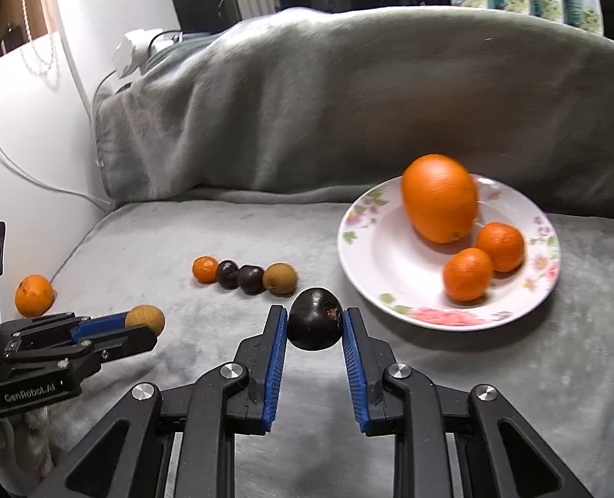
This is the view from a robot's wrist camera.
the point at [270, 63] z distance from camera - 24 cm
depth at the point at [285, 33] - 22 cm
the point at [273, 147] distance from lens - 31 cm
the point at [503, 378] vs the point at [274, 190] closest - the point at [503, 378]
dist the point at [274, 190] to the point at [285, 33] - 19 cm
